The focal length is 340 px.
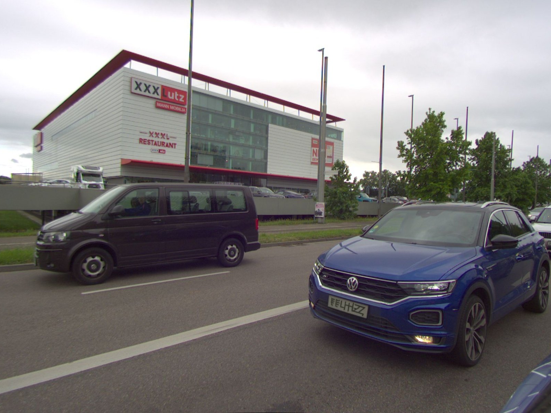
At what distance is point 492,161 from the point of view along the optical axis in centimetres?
4301

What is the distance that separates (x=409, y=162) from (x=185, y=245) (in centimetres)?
3116

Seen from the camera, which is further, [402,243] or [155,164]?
[155,164]

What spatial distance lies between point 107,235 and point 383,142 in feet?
75.7

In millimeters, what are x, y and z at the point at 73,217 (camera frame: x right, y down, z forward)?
(-3806, 195, 6360)

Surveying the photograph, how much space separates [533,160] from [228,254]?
73.1 m

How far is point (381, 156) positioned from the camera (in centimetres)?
2580

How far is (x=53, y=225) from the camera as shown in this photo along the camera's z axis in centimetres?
615

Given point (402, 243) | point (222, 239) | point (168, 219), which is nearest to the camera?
point (402, 243)

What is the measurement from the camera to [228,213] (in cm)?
811

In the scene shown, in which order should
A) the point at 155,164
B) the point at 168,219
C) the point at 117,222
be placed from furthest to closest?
the point at 155,164 → the point at 168,219 → the point at 117,222

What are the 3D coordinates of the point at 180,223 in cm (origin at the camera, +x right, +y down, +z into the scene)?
(-204, 34, 733)

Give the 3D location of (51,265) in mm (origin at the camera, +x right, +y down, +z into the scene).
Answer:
(-3993, 1011, 6013)

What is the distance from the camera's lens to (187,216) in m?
7.39

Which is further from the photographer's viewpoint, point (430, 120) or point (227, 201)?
point (430, 120)

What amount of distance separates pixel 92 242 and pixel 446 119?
3526 cm

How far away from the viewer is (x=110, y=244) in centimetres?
643

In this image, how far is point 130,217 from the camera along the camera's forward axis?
6.64 meters

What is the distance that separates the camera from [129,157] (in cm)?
6941

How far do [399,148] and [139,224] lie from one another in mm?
32215

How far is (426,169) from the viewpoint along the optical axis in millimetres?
33279

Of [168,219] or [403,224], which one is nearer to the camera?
[403,224]

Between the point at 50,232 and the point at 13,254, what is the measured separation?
2.70 meters
